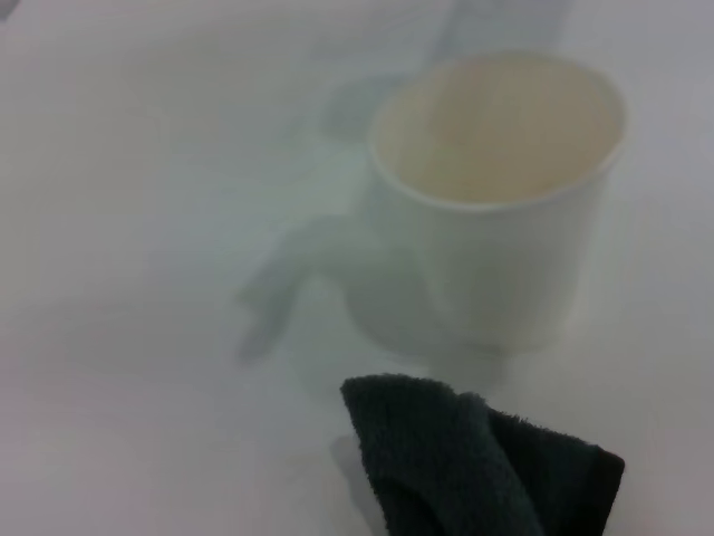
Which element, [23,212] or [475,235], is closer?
[475,235]

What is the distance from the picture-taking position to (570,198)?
0.593ft

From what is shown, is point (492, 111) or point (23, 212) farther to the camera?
point (23, 212)

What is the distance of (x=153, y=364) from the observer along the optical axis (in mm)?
263

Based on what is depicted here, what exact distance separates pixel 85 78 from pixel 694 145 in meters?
0.332

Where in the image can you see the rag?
[469, 470]

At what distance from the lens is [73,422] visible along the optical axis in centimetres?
25.2

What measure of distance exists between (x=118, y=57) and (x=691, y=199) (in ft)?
1.080

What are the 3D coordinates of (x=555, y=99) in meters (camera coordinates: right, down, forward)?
(0.064, -0.053, 0.214)

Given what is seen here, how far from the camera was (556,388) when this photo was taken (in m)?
0.225

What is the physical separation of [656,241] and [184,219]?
199 millimetres

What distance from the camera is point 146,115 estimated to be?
0.373 metres

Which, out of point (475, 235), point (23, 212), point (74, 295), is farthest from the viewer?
point (23, 212)

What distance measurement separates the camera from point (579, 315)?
0.241 metres

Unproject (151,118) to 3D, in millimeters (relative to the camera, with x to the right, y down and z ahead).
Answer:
(-107, -82, 370)

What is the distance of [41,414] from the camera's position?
0.257 meters

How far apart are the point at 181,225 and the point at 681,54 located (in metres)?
0.247

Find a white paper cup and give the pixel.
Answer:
(502, 190)

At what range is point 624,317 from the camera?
237 millimetres
